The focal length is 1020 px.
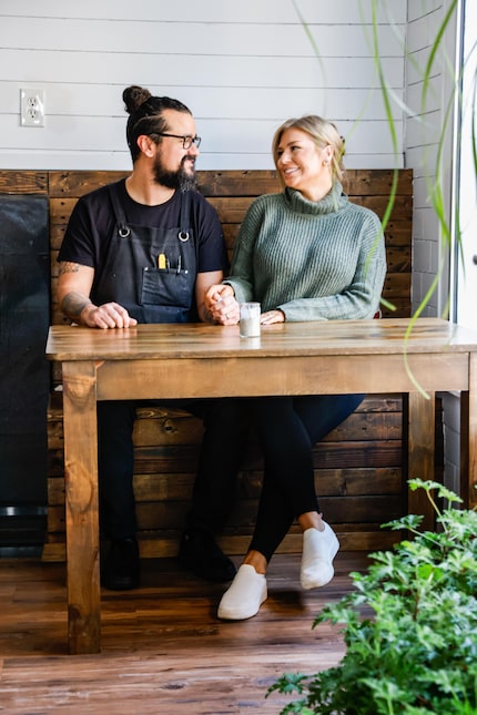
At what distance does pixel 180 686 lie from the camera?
2.32m

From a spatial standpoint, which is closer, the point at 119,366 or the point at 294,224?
the point at 119,366

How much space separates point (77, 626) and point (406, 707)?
4.69 feet

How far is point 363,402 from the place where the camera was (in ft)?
10.7

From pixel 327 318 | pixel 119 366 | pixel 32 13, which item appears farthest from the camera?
pixel 32 13

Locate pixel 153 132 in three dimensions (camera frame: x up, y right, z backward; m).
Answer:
(0.72, -0.27, -3.27)

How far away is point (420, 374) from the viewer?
2.54 m

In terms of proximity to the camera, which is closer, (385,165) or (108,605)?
(108,605)

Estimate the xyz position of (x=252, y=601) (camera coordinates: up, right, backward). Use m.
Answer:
(-0.65, 0.04, -2.72)

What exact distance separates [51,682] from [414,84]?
252 cm

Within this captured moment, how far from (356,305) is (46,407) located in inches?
50.8

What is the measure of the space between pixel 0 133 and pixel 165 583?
5.73 ft

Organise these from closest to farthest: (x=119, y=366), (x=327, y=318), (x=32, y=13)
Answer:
(x=119, y=366) < (x=327, y=318) < (x=32, y=13)

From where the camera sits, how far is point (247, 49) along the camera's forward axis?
149 inches

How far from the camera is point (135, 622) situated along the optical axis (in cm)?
272

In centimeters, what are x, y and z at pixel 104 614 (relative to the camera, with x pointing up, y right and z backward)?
(-70, -36, -277)

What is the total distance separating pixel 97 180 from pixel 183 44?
23.3 inches

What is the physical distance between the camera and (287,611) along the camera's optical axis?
9.11 feet

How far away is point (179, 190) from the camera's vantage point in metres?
3.30

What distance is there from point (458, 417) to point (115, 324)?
120cm

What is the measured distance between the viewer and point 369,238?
320 cm

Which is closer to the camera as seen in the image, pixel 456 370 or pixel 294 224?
pixel 456 370

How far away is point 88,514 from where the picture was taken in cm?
247
